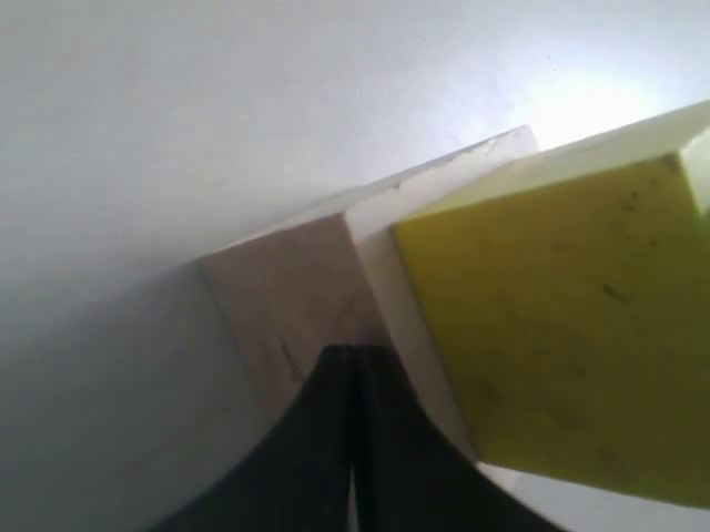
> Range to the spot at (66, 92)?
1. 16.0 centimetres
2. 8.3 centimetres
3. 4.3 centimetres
1. 16.0 centimetres
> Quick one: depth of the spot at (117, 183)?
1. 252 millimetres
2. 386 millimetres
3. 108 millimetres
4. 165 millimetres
4. 165 millimetres
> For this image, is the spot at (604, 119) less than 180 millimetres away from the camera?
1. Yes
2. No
2. No
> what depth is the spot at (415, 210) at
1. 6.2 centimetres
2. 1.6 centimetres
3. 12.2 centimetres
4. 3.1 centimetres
3. 12.2 centimetres
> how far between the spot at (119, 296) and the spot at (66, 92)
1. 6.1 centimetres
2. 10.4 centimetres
1. 6.1 centimetres
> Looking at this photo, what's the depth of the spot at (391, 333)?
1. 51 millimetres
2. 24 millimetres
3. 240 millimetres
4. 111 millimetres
4. 111 millimetres
